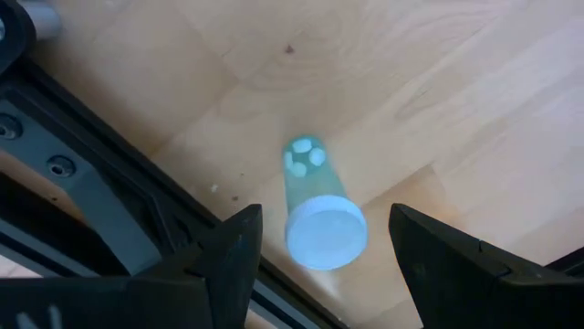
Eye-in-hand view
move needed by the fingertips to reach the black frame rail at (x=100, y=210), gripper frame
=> 3.3 inches to the left; 0.1 inches up; 0.1 inches forward.
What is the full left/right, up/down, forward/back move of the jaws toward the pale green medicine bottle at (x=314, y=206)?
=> 0.1 inches to the left; 0.5 inches up; 0.5 inches back.
